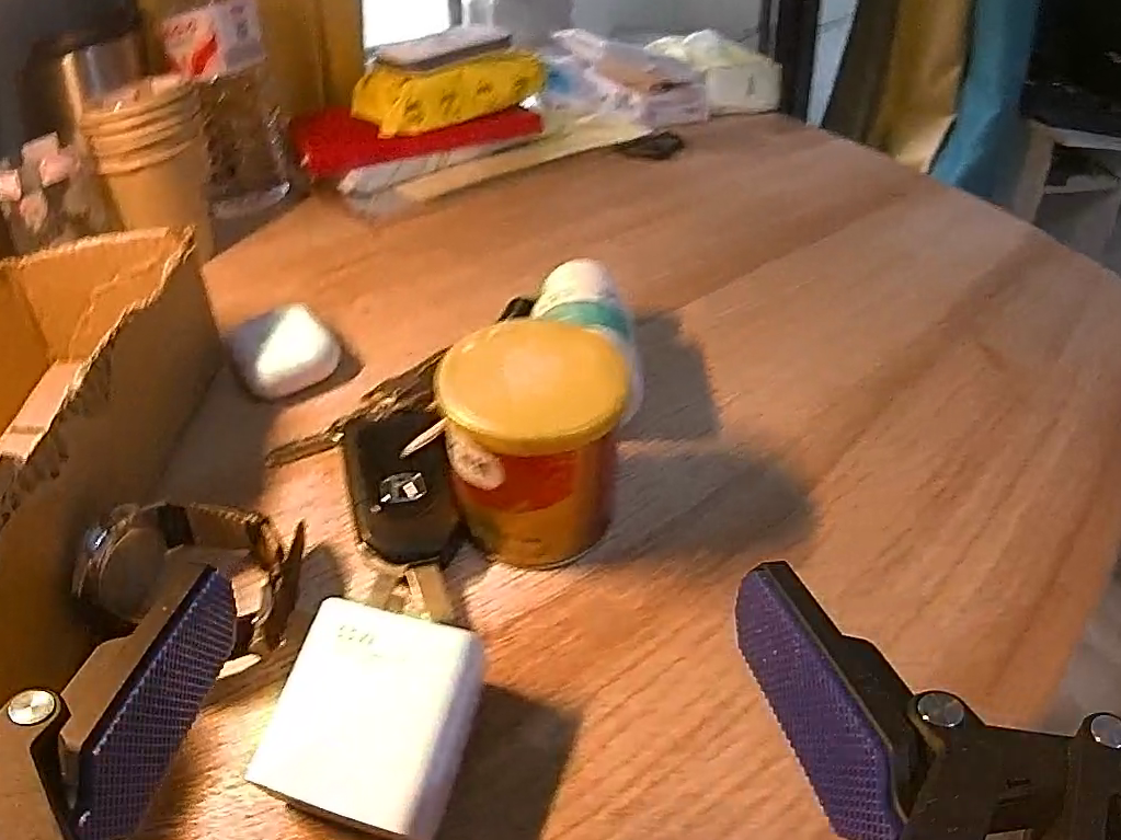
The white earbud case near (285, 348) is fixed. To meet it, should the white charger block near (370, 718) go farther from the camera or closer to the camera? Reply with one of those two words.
farther
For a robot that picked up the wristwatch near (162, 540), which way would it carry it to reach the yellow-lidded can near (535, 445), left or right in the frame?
right
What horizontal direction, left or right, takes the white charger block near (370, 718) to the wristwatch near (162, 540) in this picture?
left
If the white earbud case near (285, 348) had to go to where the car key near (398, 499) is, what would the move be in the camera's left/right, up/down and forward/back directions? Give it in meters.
0.058 m right / 0.053 m down / 0.065 m back
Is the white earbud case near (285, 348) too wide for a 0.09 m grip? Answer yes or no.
no
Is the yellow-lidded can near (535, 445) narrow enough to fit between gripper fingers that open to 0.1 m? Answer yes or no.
yes
